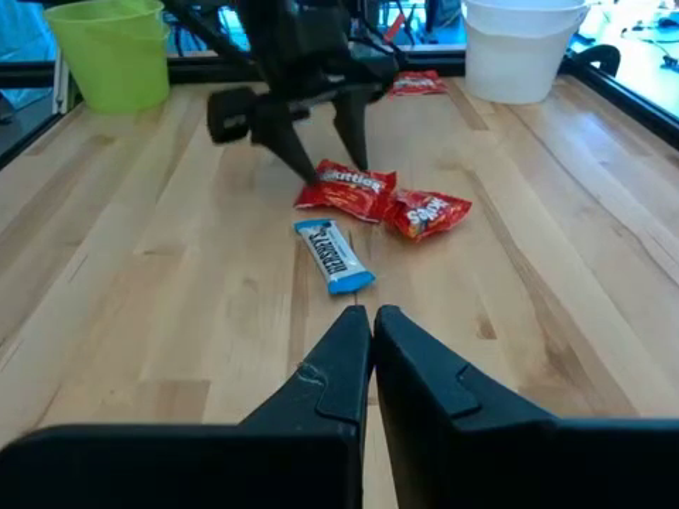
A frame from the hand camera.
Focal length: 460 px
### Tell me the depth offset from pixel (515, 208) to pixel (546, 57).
164 millimetres

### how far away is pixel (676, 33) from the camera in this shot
3420 millimetres

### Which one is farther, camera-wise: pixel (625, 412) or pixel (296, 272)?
pixel (296, 272)

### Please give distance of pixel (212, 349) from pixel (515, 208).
290 millimetres

